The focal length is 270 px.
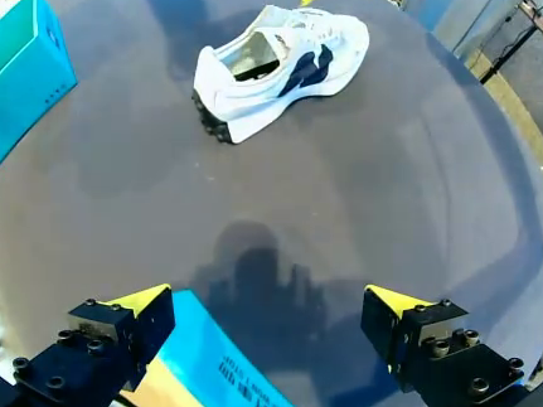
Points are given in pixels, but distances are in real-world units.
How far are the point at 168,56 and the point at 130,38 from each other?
0.12 m

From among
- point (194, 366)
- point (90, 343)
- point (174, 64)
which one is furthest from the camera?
point (174, 64)

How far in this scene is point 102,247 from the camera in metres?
0.29

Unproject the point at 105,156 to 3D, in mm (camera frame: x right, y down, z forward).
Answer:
(-237, -63, 322)

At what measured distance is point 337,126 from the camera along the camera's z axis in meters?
0.34

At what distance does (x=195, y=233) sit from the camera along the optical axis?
304mm

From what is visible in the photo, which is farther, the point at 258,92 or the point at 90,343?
the point at 258,92

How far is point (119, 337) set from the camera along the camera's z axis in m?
0.06

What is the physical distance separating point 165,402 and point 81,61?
59.0 centimetres

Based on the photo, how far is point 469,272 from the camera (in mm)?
301

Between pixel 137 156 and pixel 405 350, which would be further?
pixel 137 156

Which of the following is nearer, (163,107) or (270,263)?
(270,263)

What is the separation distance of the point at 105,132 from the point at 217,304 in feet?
0.95

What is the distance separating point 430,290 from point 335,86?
30.9 centimetres

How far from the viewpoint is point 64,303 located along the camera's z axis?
0.891ft

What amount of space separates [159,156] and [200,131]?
0.212ft

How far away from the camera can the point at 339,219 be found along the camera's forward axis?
1.028 ft

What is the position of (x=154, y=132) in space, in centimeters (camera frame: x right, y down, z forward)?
(-16.1, -9.5, 33.2)

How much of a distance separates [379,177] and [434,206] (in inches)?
3.67

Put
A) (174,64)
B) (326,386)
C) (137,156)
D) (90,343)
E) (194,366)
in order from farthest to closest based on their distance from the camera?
(174,64), (137,156), (326,386), (194,366), (90,343)

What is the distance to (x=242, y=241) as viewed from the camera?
0.30m

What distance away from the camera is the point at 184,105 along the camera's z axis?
34.3 centimetres

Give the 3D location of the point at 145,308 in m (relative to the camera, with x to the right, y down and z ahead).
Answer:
(-0.045, 0.038, 0.083)
